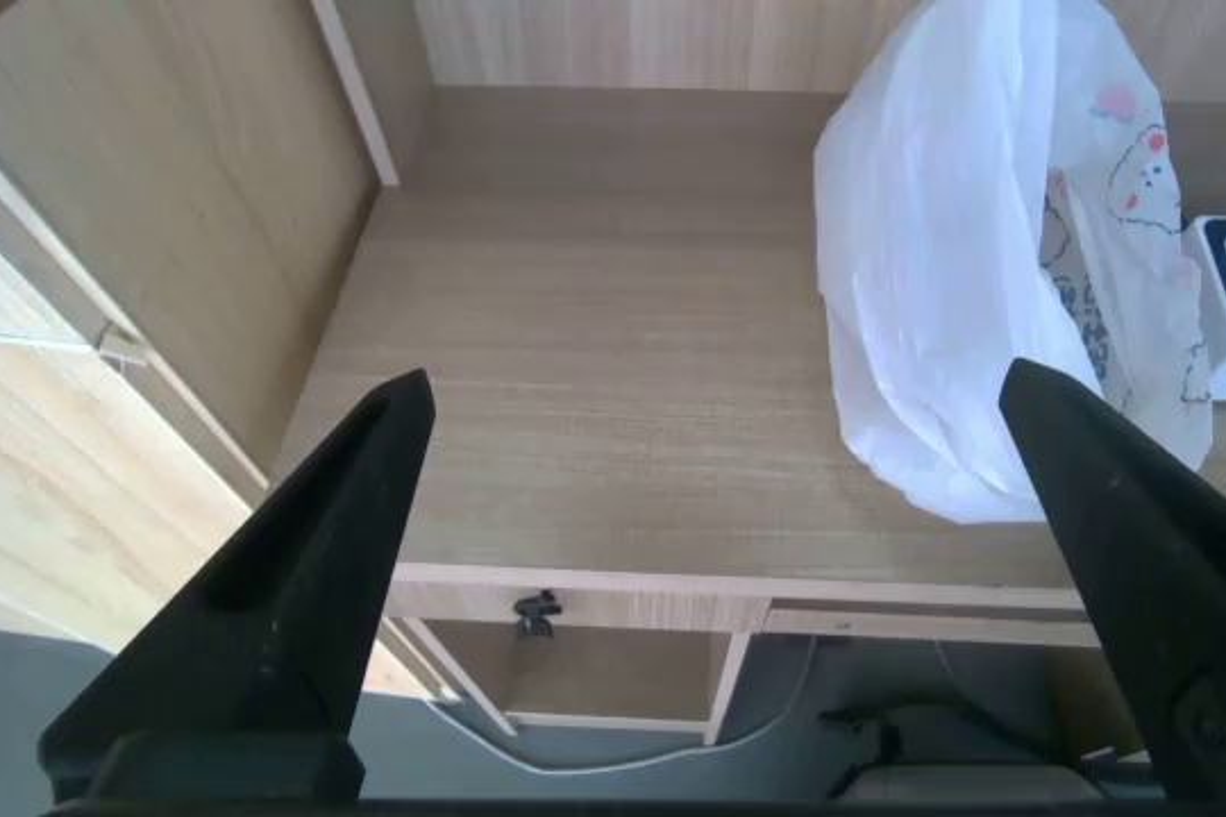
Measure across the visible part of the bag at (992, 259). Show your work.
True size ~ 22.7 cm
Edges: (817, 285), (1188, 232)
Apparent size = sqrt((1188 - 817)**2 + (285 - 232)**2) = 375 px
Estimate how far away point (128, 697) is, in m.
0.071
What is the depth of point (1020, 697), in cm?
102.4
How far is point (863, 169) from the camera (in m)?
0.431
